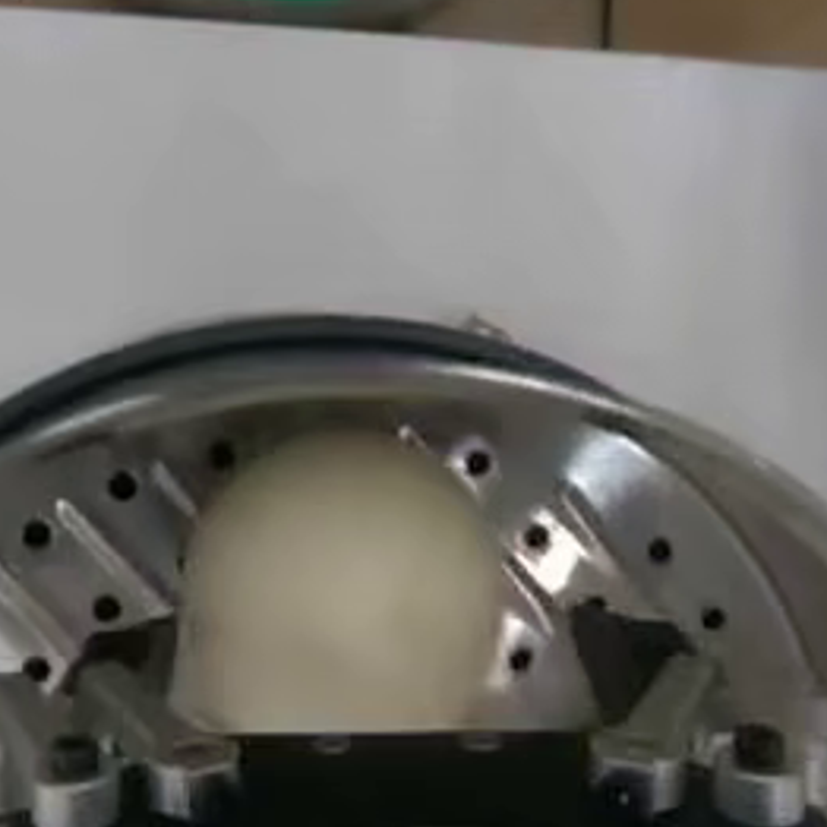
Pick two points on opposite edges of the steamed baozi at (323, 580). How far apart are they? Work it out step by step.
Actual size ~ 7.1 cm
Opposite edges: (184, 580), (503, 580)
Size in pixels = 503 - 184 = 319 px
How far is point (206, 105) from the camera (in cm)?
37.8
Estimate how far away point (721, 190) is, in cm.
40.8
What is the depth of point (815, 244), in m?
0.416
